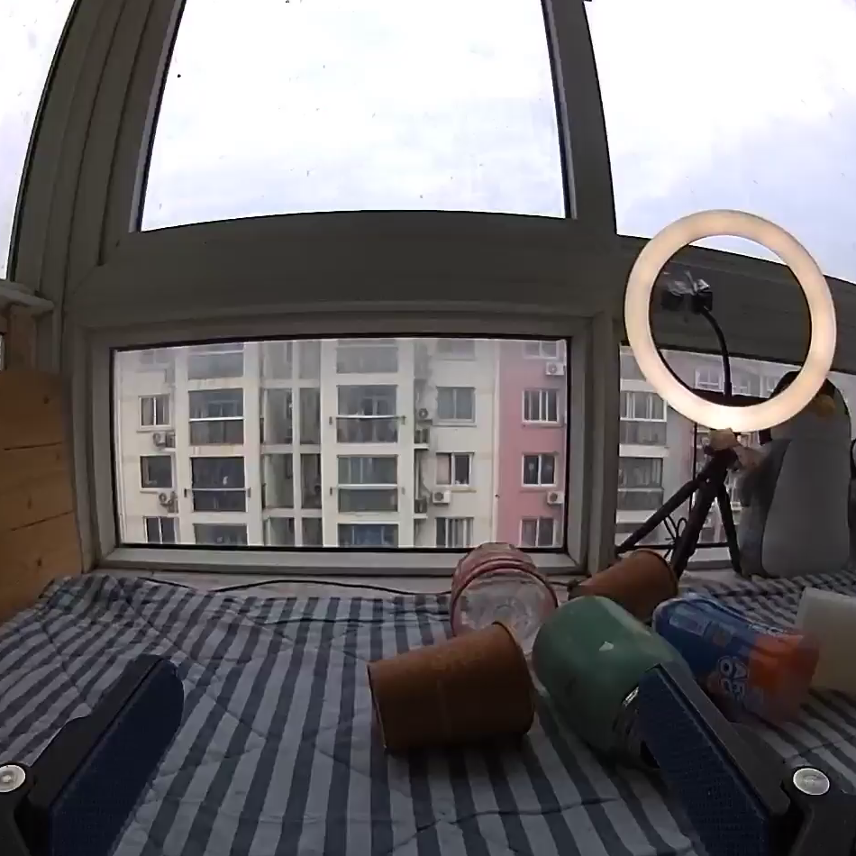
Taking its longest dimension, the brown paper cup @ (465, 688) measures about 8.7 centimetres.
